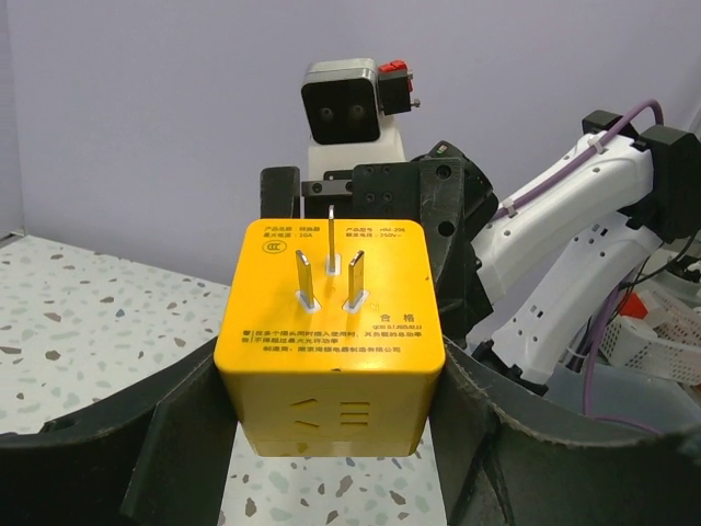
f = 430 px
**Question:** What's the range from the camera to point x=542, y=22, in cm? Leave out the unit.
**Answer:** 57.9

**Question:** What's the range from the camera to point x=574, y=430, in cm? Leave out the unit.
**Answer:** 6.5

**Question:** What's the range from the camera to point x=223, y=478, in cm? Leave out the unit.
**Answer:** 11.9

